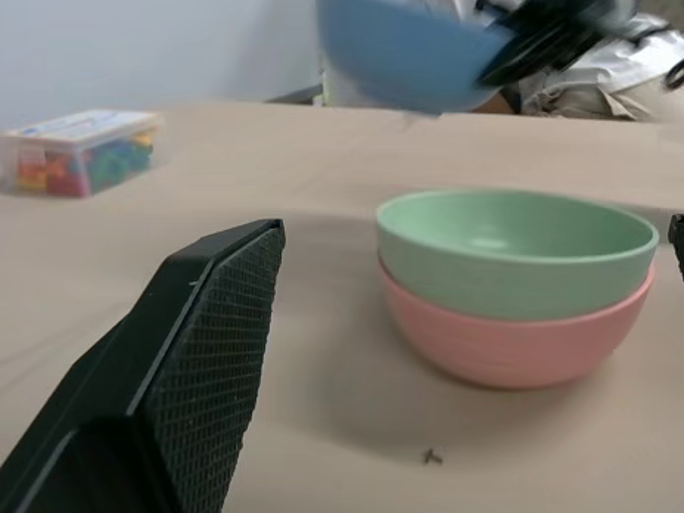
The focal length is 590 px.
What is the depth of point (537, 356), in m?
0.249
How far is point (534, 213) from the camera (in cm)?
34.0
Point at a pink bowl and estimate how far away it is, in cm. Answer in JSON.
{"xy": [491, 353], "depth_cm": 25.1}
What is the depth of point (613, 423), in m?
0.253
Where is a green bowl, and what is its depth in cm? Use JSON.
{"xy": [521, 276], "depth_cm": 23.2}
